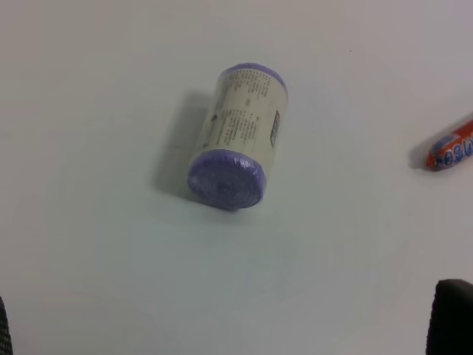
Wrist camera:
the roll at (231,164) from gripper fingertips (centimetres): 26.0
